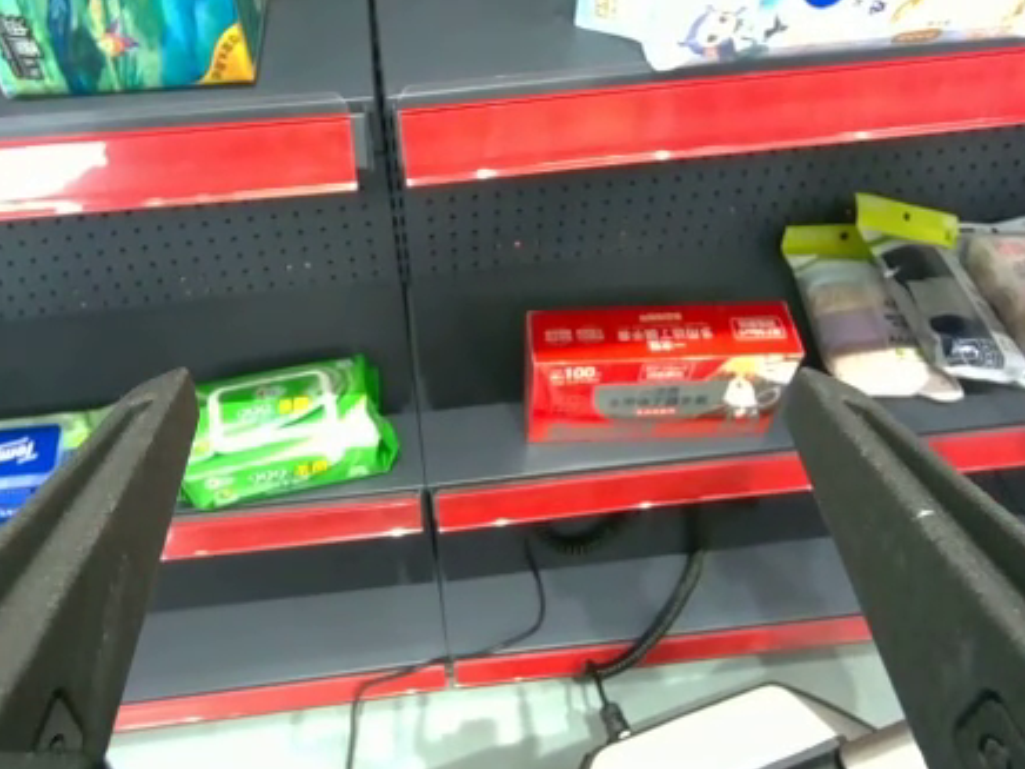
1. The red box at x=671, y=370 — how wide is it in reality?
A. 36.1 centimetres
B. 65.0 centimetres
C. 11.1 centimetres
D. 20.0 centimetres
C
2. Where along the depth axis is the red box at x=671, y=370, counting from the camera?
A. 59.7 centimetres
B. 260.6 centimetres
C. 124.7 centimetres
A
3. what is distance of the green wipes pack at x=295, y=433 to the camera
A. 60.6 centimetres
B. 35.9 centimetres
A
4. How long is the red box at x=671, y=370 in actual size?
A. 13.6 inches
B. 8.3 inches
B
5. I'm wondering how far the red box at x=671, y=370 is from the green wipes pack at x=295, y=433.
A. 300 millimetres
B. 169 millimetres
A
